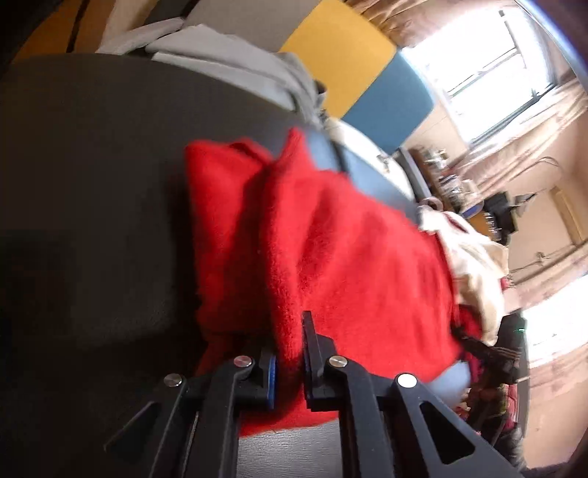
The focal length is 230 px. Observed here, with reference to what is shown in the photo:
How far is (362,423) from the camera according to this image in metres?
0.04

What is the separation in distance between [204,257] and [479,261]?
648 mm

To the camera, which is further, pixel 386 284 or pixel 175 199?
pixel 386 284

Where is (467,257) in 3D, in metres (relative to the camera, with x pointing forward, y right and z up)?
(0.425, 0.437, -0.005)

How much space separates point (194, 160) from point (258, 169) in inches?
2.01

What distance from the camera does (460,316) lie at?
41.2 cm

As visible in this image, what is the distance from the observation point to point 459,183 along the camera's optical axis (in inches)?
45.91

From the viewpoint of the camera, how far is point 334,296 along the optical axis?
158 millimetres

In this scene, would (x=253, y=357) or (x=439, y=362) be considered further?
(x=439, y=362)

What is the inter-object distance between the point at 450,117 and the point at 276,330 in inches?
68.21

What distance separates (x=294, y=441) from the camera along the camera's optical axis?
0.13 metres

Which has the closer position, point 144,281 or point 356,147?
point 144,281

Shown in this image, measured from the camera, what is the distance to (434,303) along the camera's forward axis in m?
0.27

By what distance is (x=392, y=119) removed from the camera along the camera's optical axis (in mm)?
822

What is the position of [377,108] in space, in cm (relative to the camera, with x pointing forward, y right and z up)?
(77.3, 38.5, 64.1)

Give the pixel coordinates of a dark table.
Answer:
(92, 184)

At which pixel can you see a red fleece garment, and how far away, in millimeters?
(331, 235), 161 millimeters

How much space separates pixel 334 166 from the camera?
0.33 m

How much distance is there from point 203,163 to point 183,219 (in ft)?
0.15
